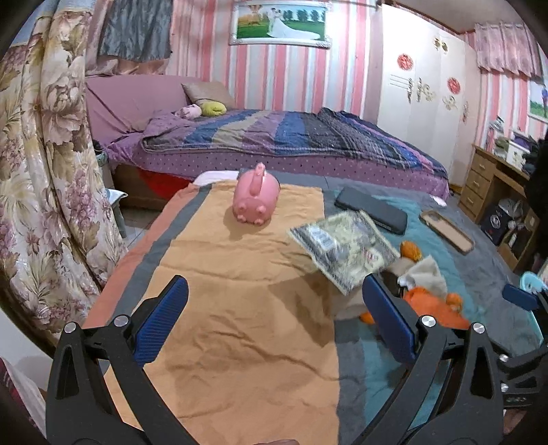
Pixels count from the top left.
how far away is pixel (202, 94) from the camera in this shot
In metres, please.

2.058

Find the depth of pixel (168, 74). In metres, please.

1.748

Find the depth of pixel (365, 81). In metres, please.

2.188

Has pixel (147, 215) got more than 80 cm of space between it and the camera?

yes

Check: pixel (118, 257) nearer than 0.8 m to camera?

yes

